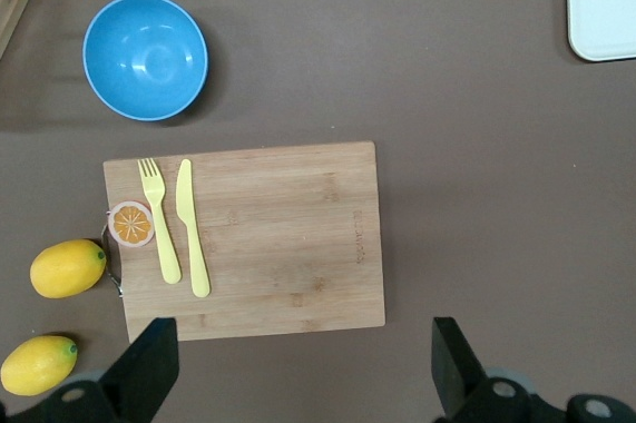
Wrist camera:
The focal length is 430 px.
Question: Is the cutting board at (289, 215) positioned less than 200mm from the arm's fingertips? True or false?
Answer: False

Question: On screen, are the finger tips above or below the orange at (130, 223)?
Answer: Below

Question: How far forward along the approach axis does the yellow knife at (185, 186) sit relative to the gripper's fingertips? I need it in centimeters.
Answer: ~36.0cm

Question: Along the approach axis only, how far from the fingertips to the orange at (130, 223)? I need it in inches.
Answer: ~14.1in

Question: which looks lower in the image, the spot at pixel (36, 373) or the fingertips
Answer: The spot at pixel (36, 373)

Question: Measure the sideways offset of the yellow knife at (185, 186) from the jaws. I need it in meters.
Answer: Left: 0.170m

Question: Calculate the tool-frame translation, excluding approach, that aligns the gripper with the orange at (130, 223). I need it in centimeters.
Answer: Left: 23.8cm, down: 4.2cm

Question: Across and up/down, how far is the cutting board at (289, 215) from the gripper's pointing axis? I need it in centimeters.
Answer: Left: 4.4cm, down: 3.3cm

